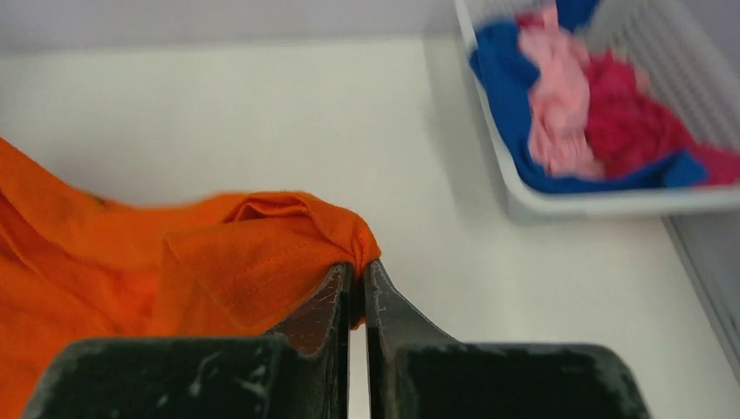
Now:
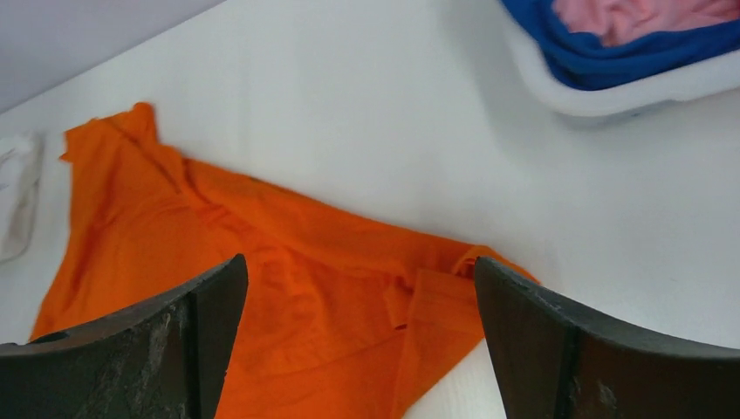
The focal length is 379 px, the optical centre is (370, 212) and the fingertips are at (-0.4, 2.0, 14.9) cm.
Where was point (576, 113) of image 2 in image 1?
[529, 206]
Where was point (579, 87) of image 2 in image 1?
[535, 189]
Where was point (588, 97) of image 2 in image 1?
[538, 197]
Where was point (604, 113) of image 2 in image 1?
[544, 211]
